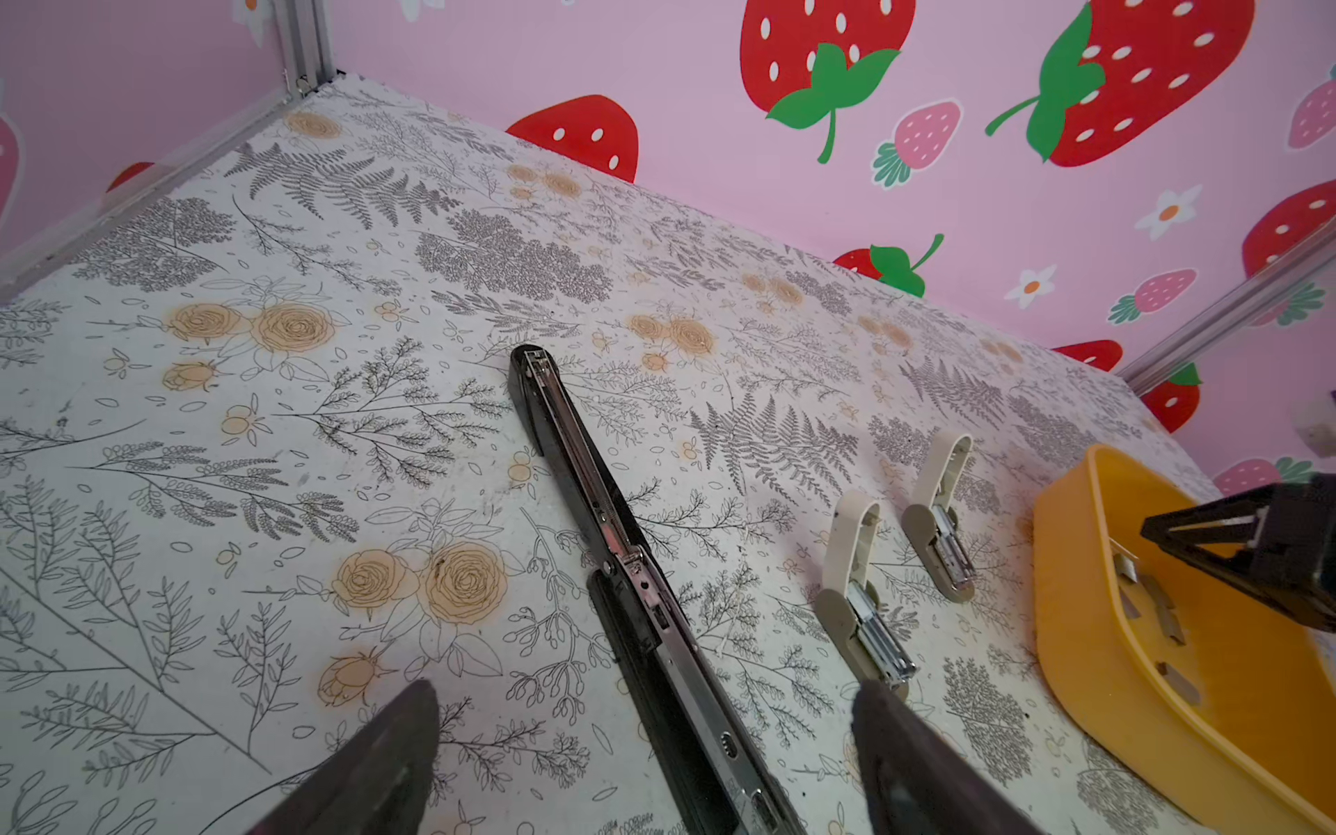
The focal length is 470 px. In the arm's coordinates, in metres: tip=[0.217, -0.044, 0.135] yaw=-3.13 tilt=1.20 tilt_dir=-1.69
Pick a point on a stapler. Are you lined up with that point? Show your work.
Stapler: at (929, 520)
Spot straight below the gripper: (539, 793)
Error right in the image ≈ 0.255 m
Error up in the image ≈ 0.153 m
Image right, in the arm's axes = (cos(yaw), sin(yaw)) = (cos(-3.13), sin(-3.13)) = (-1.000, -0.012)
Image up, in the arm's axes = (-sin(yaw), cos(yaw)) = (0.012, -1.000)
Move = error right · image right + error up · image up = 0.255 · (-1.000, -0.012) + 0.153 · (0.012, -1.000) = (-0.253, -0.156) m
New position = tip + move = (0.217, -0.044) + (-0.253, -0.156) = (-0.036, -0.200) m
Length of the move = √((-0.253)² + (-0.156)²) = 0.297 m
Lined up (within 0.02 m)? 0.297 ≥ 0.02, so no
